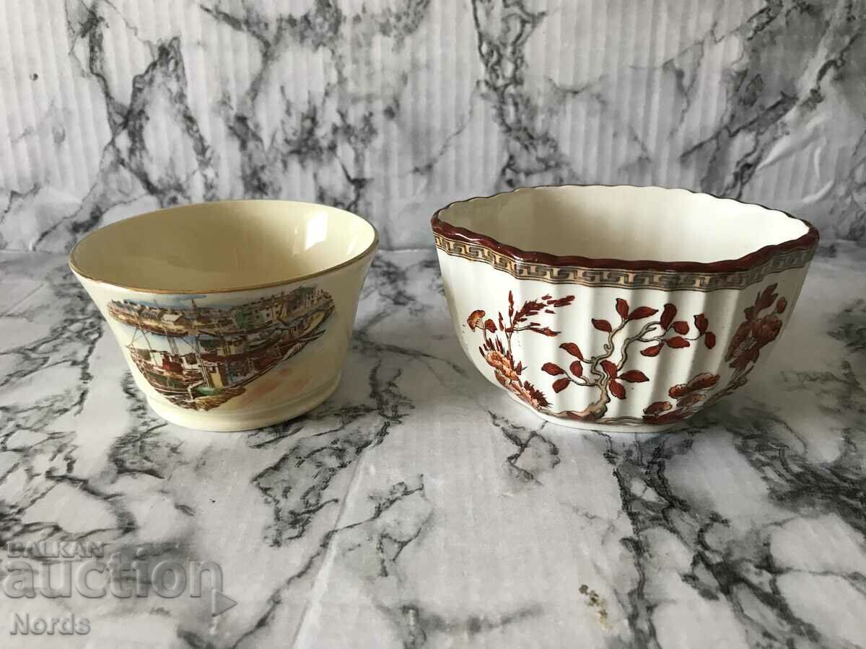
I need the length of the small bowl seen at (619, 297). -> approximately 4.3 inches
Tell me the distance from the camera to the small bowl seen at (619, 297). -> approximately 13.8 inches
